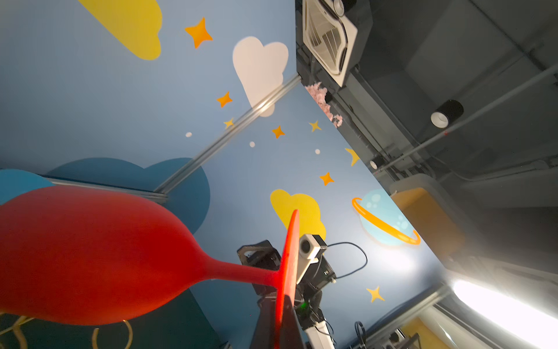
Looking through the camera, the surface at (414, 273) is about 80 cm away.
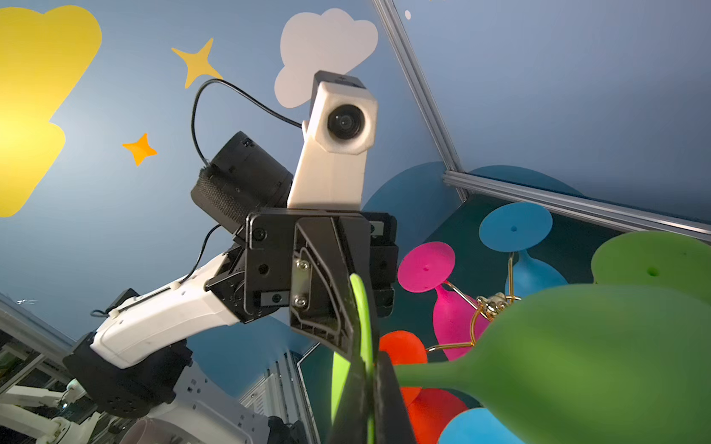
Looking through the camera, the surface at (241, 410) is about 48 cm away.
